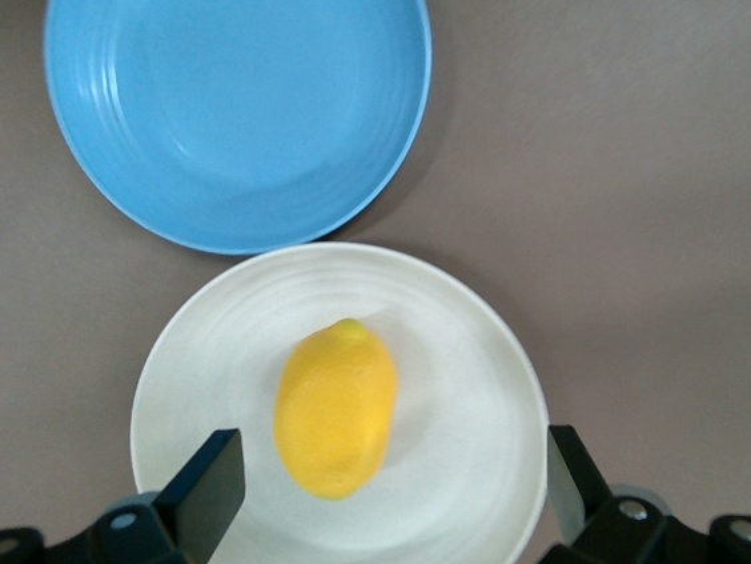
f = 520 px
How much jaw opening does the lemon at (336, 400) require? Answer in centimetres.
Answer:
5.6 cm
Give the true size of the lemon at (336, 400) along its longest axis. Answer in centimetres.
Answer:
8.6 cm
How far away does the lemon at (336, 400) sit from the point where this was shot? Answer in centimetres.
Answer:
24.7 cm
